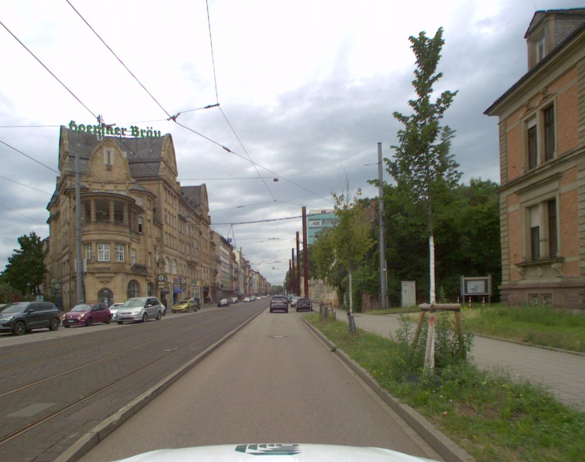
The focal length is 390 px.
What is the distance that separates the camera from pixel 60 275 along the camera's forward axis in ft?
194

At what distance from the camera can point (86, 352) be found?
391 inches

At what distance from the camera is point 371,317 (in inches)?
943

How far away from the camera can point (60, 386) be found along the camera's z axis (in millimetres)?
5930

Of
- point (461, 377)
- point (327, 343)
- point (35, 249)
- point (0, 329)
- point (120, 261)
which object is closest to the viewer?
point (461, 377)

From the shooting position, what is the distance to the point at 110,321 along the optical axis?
24.9 m

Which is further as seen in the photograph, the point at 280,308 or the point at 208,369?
the point at 280,308

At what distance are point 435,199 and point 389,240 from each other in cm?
2617

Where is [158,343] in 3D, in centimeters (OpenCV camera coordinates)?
(-446, 364, 1217)

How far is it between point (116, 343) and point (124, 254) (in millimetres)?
30625

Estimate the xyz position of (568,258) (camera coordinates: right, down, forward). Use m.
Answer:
(11.26, 1.24, 17.07)

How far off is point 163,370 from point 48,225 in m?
72.2

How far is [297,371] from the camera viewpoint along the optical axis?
25.6ft

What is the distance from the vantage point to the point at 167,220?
58884 mm

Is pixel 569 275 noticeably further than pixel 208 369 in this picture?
Yes

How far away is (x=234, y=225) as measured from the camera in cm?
3042

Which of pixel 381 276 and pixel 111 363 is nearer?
pixel 111 363

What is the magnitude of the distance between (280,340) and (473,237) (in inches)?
885

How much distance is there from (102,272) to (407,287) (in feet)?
95.8

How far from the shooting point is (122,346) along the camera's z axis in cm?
1131

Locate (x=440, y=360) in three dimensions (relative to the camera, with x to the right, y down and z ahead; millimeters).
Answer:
(2113, 1855, 5596)

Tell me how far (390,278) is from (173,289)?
1249 inches

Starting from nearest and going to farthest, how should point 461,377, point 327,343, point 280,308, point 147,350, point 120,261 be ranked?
point 461,377 → point 147,350 → point 327,343 → point 280,308 → point 120,261
